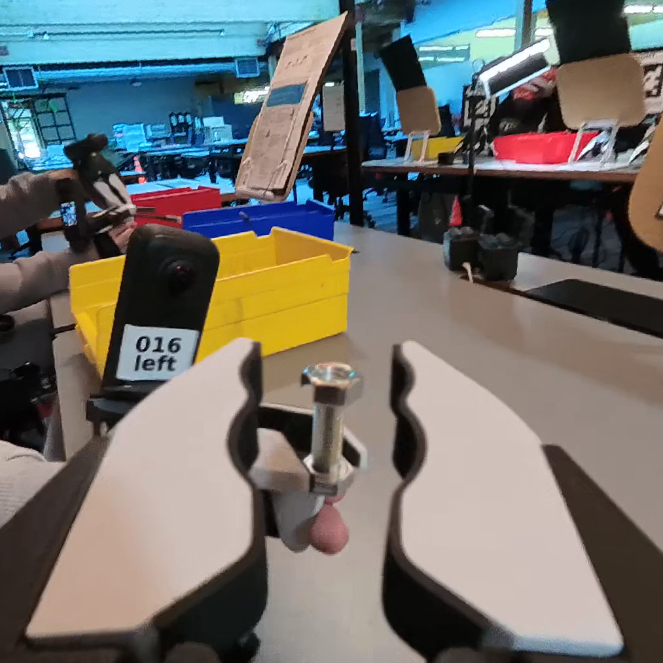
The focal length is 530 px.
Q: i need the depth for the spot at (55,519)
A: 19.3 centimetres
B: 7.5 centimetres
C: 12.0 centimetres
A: B: 7.5 centimetres
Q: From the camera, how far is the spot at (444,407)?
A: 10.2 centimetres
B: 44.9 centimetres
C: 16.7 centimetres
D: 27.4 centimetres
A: A: 10.2 centimetres
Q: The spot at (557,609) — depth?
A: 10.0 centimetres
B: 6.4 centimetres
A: B: 6.4 centimetres
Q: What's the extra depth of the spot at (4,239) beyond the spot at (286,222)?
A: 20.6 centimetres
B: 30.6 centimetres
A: A: 20.6 centimetres
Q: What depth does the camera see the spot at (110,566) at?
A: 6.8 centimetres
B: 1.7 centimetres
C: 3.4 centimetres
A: A: 6.8 centimetres
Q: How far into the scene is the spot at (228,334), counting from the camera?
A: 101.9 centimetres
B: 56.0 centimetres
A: B: 56.0 centimetres
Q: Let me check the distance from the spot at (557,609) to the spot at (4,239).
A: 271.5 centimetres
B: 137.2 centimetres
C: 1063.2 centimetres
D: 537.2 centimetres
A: B: 137.2 centimetres
